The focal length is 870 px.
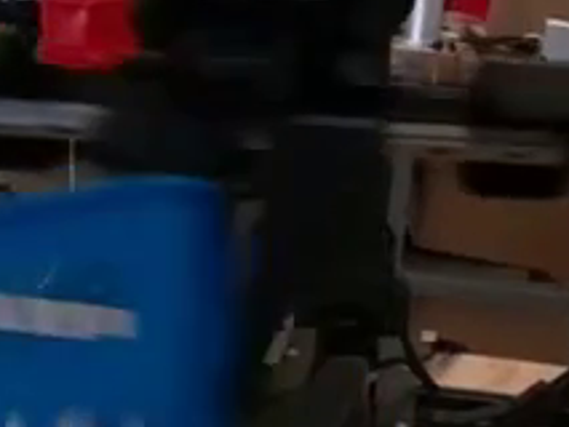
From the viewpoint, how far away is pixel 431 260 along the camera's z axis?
2.41 meters

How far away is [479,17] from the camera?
2753 millimetres

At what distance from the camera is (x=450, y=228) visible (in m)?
2.38

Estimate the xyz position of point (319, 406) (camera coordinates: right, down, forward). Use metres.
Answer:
(0.004, 0.020, 0.088)

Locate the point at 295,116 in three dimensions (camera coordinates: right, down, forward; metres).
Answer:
(0.004, -0.024, 0.219)

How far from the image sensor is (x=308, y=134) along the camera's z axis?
0.712 ft

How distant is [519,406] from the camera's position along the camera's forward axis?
683mm

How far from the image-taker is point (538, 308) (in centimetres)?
233.8

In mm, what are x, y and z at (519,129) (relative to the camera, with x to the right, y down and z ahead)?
(62, -22, 221)

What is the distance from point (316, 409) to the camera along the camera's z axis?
0.285 ft

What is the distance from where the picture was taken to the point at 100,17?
221.7cm

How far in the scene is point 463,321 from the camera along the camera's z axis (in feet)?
7.84
